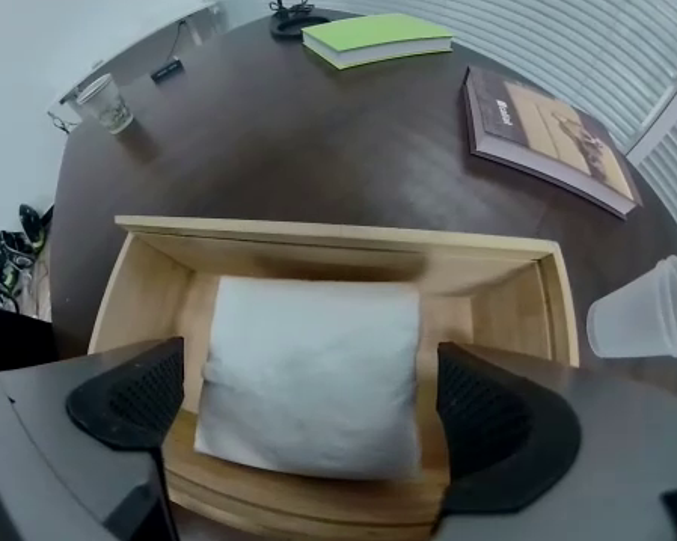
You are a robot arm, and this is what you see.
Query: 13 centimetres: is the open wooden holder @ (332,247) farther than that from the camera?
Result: No
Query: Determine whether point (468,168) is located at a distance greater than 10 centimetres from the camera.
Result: Yes
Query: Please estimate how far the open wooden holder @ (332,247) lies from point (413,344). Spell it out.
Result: Five centimetres
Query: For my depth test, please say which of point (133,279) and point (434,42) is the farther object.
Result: Point (434,42)
